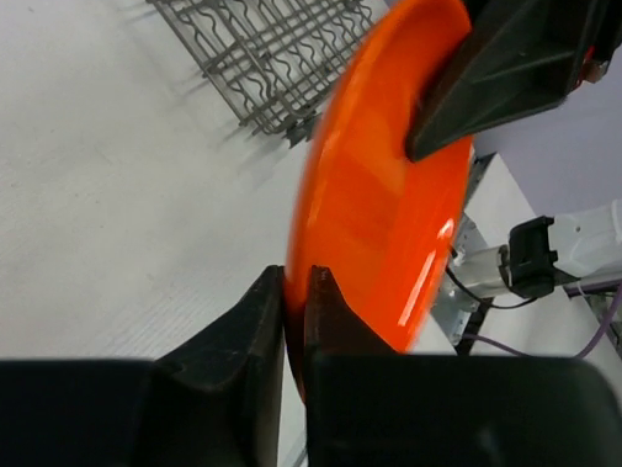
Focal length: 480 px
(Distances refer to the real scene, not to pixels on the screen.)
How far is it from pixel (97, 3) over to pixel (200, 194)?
My estimate is 19.5 centimetres.
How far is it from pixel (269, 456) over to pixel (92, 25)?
My estimate is 43.5 centimetres.
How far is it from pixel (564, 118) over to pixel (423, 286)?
My estimate is 68.8 centimetres.
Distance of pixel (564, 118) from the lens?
Roughly 77.6 centimetres.
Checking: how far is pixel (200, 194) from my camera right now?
That's 45.2 centimetres.
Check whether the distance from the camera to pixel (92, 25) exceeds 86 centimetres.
No
